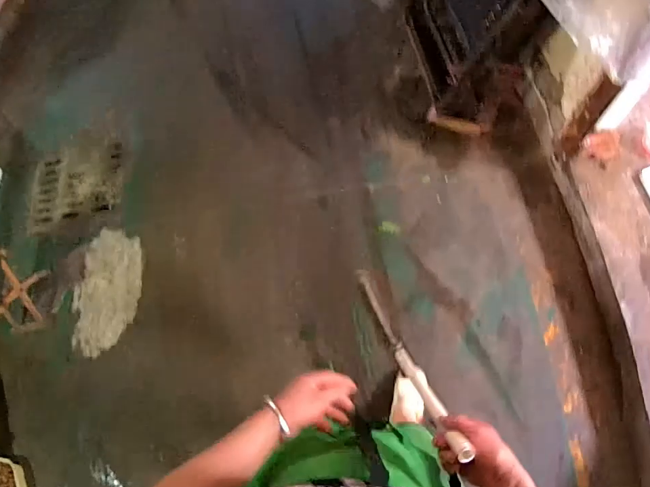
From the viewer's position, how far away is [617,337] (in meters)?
1.091

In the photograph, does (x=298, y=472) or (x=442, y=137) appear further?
(x=442, y=137)

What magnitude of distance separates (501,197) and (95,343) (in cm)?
161.4

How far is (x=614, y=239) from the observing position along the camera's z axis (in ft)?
3.751

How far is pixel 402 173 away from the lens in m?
1.437

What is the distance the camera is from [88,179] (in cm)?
160.4

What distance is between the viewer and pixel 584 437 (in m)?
1.042

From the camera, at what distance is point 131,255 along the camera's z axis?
1.474 m

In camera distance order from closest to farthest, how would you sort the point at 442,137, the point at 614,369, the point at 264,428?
the point at 264,428, the point at 614,369, the point at 442,137

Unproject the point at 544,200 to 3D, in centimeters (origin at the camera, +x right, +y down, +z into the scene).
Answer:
(77.5, -15.1, 132.8)

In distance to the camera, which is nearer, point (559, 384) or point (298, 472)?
point (298, 472)

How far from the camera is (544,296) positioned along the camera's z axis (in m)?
1.257

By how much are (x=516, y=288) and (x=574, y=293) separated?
0.215 meters

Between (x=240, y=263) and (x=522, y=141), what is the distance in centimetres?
112.2

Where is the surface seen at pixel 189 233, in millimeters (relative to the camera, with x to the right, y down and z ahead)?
(-505, -33, 1489)

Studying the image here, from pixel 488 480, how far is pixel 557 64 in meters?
1.357

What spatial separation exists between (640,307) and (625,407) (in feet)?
1.142

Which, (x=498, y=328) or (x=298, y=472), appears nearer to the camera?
(x=298, y=472)

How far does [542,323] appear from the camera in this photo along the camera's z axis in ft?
4.027

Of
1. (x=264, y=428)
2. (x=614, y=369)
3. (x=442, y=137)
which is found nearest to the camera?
(x=264, y=428)

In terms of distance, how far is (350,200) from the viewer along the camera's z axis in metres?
1.431

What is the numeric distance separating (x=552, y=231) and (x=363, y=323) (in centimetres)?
72.7

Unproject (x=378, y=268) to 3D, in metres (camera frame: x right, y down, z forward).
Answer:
(0.174, 0.082, 1.355)
